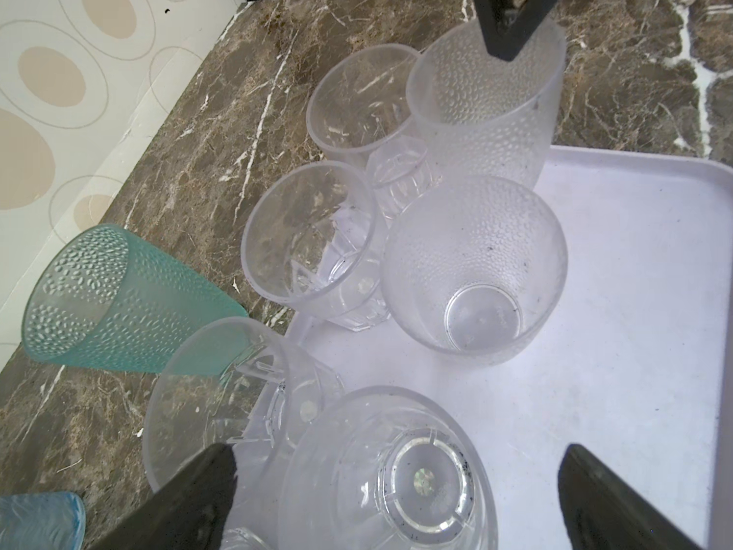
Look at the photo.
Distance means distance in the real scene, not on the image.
Pixel column 638, row 250 and pixel column 248, row 25 sit about 576 millimeters from each other.
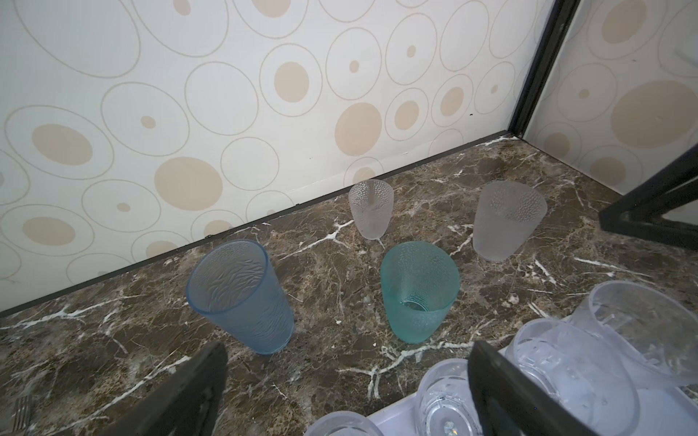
Pixel column 60, row 278 and pixel column 332, row 152 sit about 558 millimeters from each other.
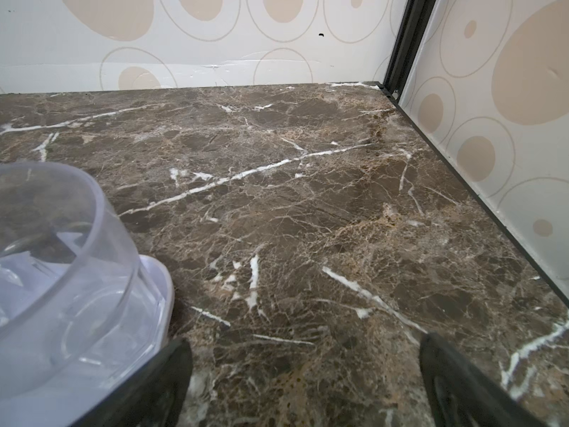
Pixel column 90, row 315 and pixel column 206, row 237 sit about 99 millimeters from each other.
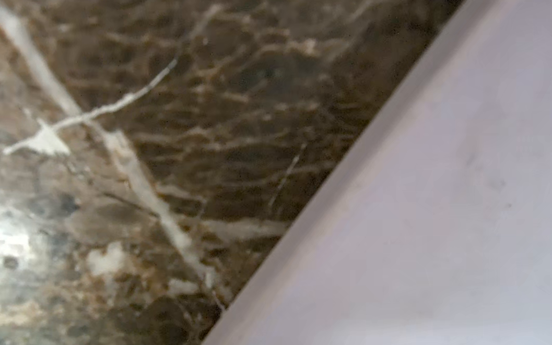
Pixel column 293, row 144 and pixel column 468, row 99 sit about 36 millimeters from each other.
